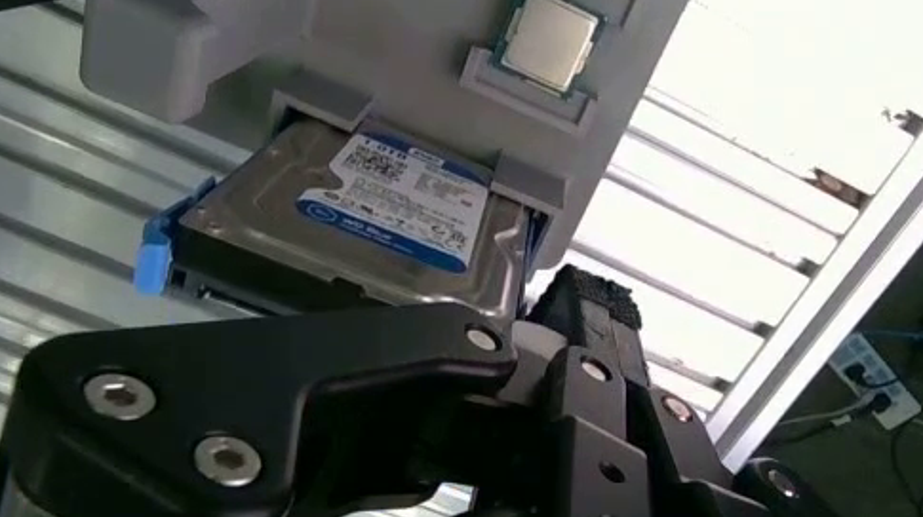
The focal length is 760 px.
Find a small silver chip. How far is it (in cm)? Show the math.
Location: (550, 37)
Edge pixels: (530, 78), (568, 2)
Apparent size = √((568 - 530)² + (78 - 2)²) = 85 px
Actual size ≈ 3.3 cm
Distance = focal length × actual size / apparent size = 760 × 3.3 / 85 = 29.5 cm
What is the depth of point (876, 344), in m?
1.318
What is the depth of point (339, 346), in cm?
9.8
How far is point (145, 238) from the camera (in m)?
0.204
